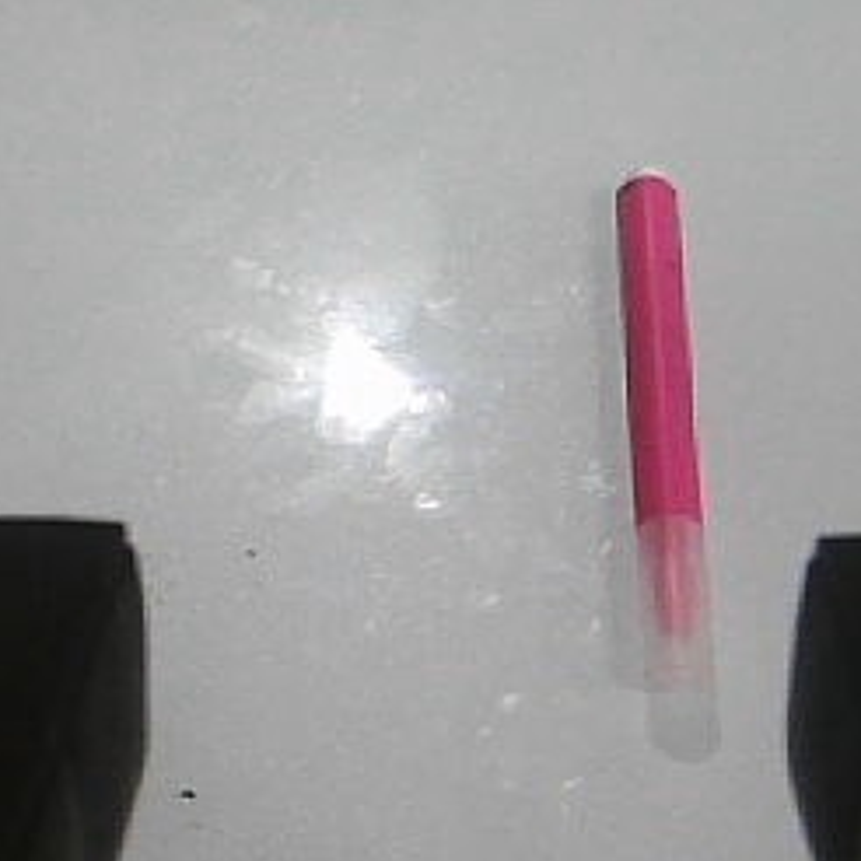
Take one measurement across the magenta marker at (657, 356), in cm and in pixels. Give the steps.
True size ≈ 12.5 cm
Edge pixels: (644, 172), (682, 685)
Size in pixels = √((682 − 644)² + (685 − 172)²) = 514 px
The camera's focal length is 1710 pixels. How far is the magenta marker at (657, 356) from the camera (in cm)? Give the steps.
Depth = focal length × true size ÷ size in pixels = 1710 × 12.5 ÷ 514 = 41.6 cm
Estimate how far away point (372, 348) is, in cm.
41.9
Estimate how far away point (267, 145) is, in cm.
45.5
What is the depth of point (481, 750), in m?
0.364
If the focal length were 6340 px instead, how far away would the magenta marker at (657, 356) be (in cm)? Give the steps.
Depth = focal length × true size ÷ size in pixels = 6340 × 12.5 ÷ 514 = 154.2 cm
